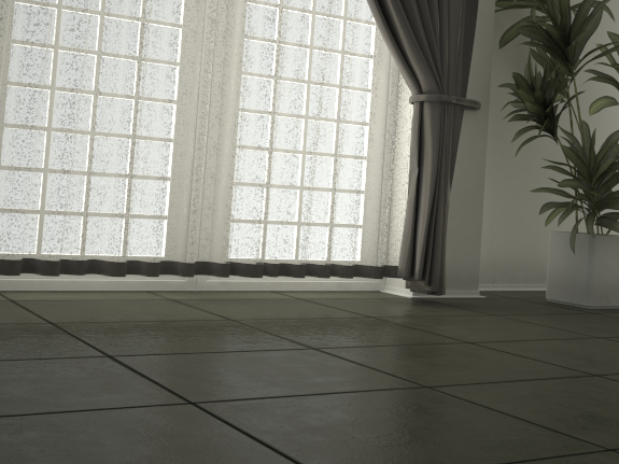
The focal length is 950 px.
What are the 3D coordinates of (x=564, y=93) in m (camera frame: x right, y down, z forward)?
(1.35, -0.73, 4.89)

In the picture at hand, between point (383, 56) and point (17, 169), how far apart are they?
1.71m

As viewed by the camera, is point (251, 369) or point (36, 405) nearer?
point (36, 405)

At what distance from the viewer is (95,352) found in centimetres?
266

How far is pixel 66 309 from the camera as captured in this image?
3.50 metres

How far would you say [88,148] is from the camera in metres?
3.74

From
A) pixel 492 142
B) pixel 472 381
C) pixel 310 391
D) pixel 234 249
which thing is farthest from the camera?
pixel 492 142

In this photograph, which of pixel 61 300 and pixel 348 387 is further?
pixel 61 300

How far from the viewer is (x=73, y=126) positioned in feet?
12.0

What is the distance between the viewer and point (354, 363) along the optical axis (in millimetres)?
2680

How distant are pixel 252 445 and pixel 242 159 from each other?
95.7 inches

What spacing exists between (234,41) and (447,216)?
4.24ft

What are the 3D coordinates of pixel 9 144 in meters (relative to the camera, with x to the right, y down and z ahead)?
(-1.10, -0.32, 3.60)

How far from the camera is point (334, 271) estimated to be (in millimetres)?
4331

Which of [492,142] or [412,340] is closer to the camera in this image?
[412,340]

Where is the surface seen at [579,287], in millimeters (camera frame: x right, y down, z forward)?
(1307, 275, 4546)

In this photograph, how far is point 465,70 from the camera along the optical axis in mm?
4425

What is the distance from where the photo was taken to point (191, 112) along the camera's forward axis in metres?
3.96

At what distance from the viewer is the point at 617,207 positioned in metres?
4.39

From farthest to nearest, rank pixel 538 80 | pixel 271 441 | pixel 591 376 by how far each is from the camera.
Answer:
pixel 538 80, pixel 591 376, pixel 271 441

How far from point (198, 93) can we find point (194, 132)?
6.5 inches

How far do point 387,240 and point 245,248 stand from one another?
2.45 ft

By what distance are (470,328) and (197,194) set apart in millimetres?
1229
